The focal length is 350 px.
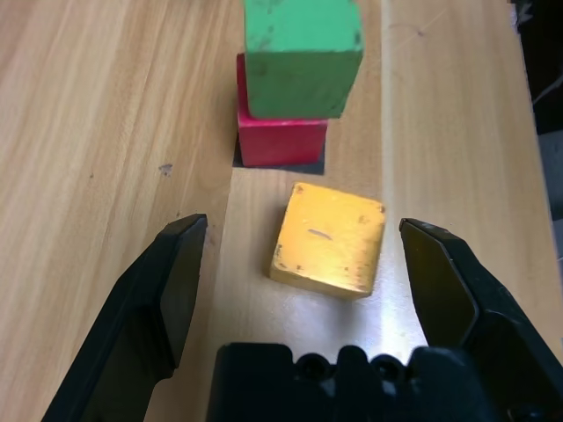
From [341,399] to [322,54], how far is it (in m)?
0.10

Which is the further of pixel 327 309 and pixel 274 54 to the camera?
pixel 327 309

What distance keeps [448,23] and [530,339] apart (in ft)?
0.73

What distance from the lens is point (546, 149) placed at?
358mm

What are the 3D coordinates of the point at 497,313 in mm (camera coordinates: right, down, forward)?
(47, 22, 75)

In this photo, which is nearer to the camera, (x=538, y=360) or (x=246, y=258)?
(x=538, y=360)

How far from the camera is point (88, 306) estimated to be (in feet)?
0.52

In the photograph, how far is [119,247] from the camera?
0.555 ft

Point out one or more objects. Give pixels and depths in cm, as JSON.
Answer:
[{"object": "yellow block", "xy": [327, 240], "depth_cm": 13.4}]

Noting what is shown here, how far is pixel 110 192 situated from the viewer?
0.18 metres

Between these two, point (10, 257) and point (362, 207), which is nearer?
point (362, 207)

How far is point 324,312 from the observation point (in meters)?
0.16

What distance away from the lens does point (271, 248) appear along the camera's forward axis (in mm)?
171

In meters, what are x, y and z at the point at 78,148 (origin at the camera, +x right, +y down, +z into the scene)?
(-0.110, -0.036, 0.186)

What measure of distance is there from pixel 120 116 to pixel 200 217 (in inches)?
4.47

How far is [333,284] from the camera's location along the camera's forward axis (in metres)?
0.13

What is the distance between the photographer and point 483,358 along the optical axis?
80 mm

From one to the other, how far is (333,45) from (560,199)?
345 millimetres
